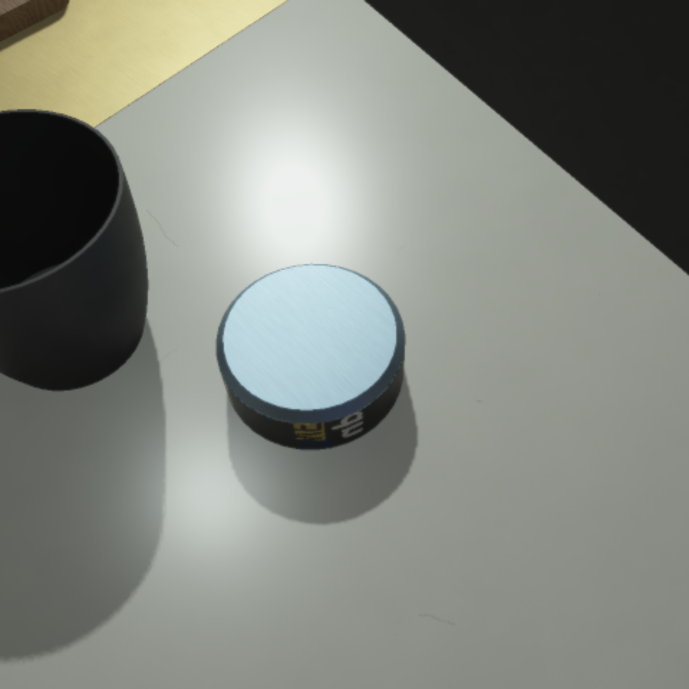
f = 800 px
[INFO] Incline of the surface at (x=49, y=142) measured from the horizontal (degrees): 88
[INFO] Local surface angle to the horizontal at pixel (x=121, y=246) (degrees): 88
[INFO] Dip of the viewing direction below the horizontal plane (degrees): 57
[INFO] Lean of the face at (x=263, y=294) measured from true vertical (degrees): 90
